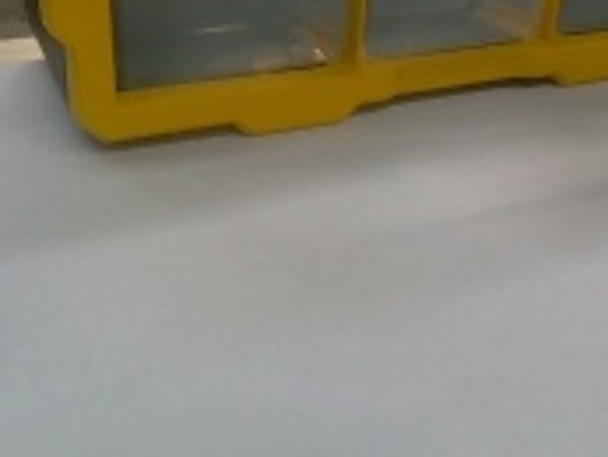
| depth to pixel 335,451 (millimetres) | 204 |
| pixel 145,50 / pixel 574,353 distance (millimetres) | 209 |
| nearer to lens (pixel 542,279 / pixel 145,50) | pixel 542,279 |
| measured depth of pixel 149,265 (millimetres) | 266 |
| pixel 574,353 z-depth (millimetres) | 244 |
